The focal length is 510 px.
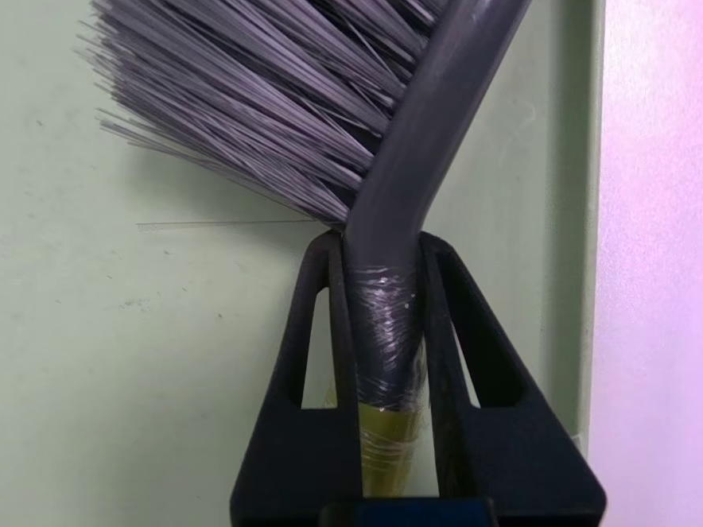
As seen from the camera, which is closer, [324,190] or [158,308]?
[324,190]

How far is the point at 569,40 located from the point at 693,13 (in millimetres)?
32

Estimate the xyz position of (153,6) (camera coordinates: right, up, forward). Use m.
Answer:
(-0.042, 0.054, 0.107)

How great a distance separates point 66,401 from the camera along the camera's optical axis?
0.148 metres

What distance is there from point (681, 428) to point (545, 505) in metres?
0.099

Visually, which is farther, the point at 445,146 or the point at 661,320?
the point at 661,320

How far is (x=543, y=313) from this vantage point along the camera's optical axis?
14.1cm

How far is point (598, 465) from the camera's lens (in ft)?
0.464

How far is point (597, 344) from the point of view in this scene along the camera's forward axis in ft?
0.460

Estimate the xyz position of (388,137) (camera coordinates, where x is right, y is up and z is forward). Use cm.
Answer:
(0.8, 2.7, 10.9)

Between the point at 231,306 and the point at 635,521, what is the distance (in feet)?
0.414

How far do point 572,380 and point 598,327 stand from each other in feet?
0.052

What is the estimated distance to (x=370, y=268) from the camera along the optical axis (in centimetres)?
11.2

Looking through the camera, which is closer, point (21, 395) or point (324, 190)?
point (324, 190)

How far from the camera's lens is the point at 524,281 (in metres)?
0.141

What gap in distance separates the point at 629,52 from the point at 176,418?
0.526ft

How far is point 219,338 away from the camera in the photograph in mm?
145

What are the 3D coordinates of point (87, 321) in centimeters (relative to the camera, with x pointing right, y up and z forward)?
(-7.7, -1.7, 14.7)

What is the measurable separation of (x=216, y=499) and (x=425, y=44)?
132 mm

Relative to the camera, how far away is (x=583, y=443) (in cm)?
14.1

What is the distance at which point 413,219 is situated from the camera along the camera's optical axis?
0.111 meters
